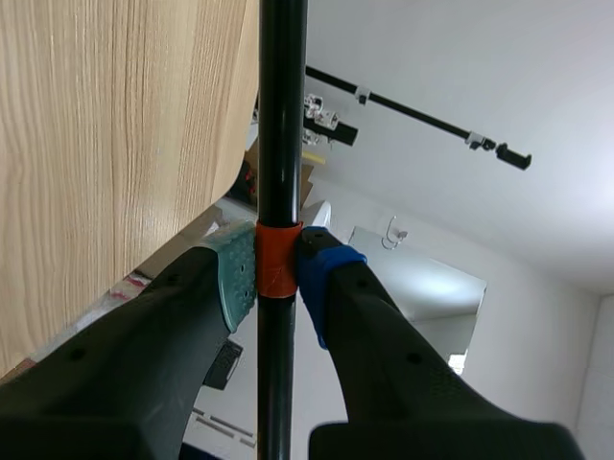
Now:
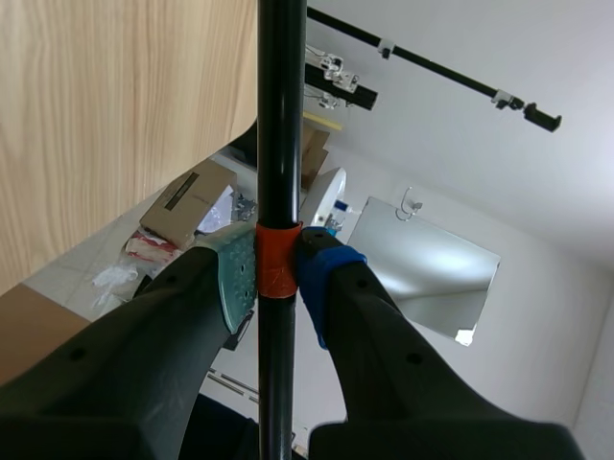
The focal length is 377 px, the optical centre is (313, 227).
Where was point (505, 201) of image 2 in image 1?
[487, 227]
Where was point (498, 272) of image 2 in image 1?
[485, 297]
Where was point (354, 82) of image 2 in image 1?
[335, 120]
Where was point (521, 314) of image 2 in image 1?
[511, 338]
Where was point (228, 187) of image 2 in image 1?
[214, 224]
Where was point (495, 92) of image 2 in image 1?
[468, 134]
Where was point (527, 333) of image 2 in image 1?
[518, 358]
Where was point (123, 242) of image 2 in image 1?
hidden
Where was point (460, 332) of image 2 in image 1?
[452, 356]
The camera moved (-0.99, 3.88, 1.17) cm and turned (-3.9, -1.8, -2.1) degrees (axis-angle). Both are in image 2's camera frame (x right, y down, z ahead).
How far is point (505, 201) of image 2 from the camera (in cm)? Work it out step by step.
Match in image 1: (487, 227)
Lens distortion: small
With the camera's turn undone = (487, 227) rotated by (3.9, 1.8, 2.1) degrees = (502, 208)
Parallax in y = 208 − 201 = 7 px, too small to triangulate
Depth ≈ 215.2 cm
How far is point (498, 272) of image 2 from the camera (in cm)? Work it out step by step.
Match in image 1: (485, 297)
Lens distortion: small
With the camera's turn undone = (485, 297) rotated by (3.9, 1.8, 2.1) degrees = (495, 278)
Parallax in y = 278 − 272 = 6 px, too small to triangulate
Depth ≈ 230.2 cm
